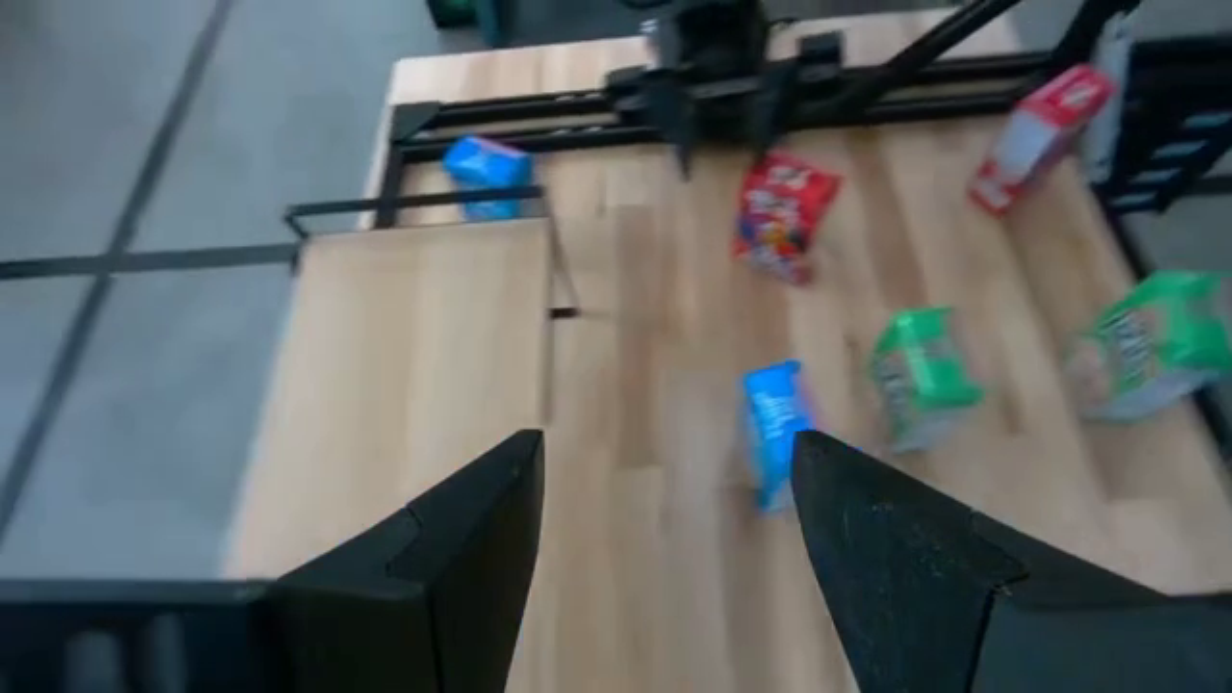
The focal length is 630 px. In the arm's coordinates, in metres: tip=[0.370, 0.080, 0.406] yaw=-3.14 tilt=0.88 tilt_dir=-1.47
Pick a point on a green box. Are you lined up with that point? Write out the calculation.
Green box: pixel (930, 391)
Where the gripper would land, going straight down: (701, 651)
Gap right in the picture ≈ 0.166 m
Gap up in the picture ≈ 0.150 m
Picture right, in the arm's axes = (cos(yaw), sin(yaw)) = (cos(-3.14), sin(-3.14)) = (-1.000, -0.002)
Picture up, in the arm's axes = (-sin(yaw), cos(yaw)) = (0.002, -1.000)
Move = gap right · picture right + gap up · picture up = 0.166 · (-1.000, -0.002) + 0.150 · (0.002, -1.000) = (-0.166, -0.150) m
Goal = tip + move = (0.370, 0.080) + (-0.166, -0.150) = (0.204, -0.070) m
Length of the move = √((-0.166)² + (-0.150)²) = 0.224 m
Lined up (within 0.02 m)? 0.224 ≥ 0.02, so no
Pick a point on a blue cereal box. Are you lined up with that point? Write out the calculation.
Blue cereal box: pixel (776, 397)
Where the gripper would land, going straight down: (701, 651)
Gap right in the picture ≈ 0.061 m
Gap up in the picture ≈ 0.147 m
Picture right, in the arm's axes = (cos(yaw), sin(yaw)) = (cos(-3.14), sin(-3.14)) = (-1.000, -0.002)
Picture up, in the arm's axes = (-sin(yaw), cos(yaw)) = (0.002, -1.000)
Move = gap right · picture right + gap up · picture up = 0.061 · (-1.000, -0.002) + 0.147 · (0.002, -1.000) = (-0.061, -0.147) m
Goal = tip + move = (0.370, 0.080) + (-0.061, -0.147) = (0.309, -0.067) m
Length of the move = √((-0.061)² + (-0.147)²) = 0.159 m
Lined up (within 0.02 m)? 0.159 ≥ 0.02, so no
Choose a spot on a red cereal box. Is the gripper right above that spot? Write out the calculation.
Red cereal box: pixel (790, 191)
Where the gripper would land, going straight down: (701, 651)
Gap right in the picture ≈ 0.096 m
Gap up in the picture ≈ 0.333 m
Picture right, in the arm's axes = (cos(yaw), sin(yaw)) = (cos(-3.14), sin(-3.14)) = (-1.000, -0.002)
Picture up, in the arm's axes = (-sin(yaw), cos(yaw)) = (0.002, -1.000)
Move = gap right · picture right + gap up · picture up = 0.096 · (-1.000, -0.002) + 0.333 · (0.002, -1.000) = (-0.095, -0.333) m
Goal = tip + move = (0.370, 0.080) + (-0.095, -0.333) = (0.275, -0.253) m
Length of the move = √((-0.095)² + (-0.333)²) = 0.346 m
Lined up (within 0.02 m)? 0.346 ≥ 0.02, so no
